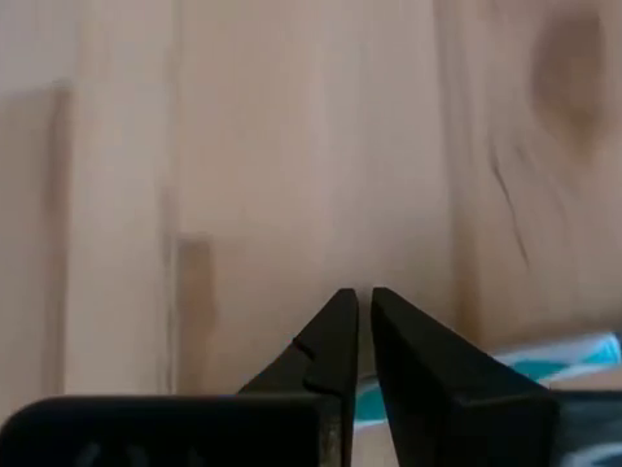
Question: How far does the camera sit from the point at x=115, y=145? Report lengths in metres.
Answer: About 0.14 m.

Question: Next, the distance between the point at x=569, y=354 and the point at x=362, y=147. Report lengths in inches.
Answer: About 3 in.

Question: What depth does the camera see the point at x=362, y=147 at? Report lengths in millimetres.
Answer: About 116 mm.

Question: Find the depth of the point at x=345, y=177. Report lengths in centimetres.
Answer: About 12 cm.

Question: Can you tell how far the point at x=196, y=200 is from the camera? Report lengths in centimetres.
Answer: About 13 cm.

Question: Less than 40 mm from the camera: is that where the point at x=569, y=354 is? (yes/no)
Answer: No.

